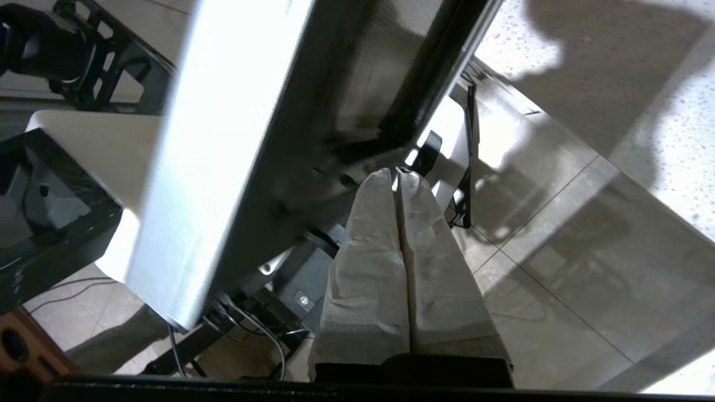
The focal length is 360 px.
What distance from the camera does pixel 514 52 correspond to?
1.001ft

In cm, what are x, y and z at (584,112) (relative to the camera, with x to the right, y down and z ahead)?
(18.7, -7.3, 29.7)

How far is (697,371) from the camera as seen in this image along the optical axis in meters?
0.324

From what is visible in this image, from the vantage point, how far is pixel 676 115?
274 mm

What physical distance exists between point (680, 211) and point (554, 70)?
0.500 ft

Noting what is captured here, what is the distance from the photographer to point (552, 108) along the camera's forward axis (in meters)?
0.305

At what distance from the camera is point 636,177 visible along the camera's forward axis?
11.57 inches

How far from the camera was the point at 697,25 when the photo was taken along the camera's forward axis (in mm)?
258

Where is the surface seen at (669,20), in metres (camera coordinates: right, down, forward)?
(0.229, -0.132, 0.263)

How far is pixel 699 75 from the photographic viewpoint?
26.4 cm

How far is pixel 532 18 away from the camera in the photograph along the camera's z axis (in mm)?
295

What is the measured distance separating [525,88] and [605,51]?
0.062 meters

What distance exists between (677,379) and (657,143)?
0.749 feet
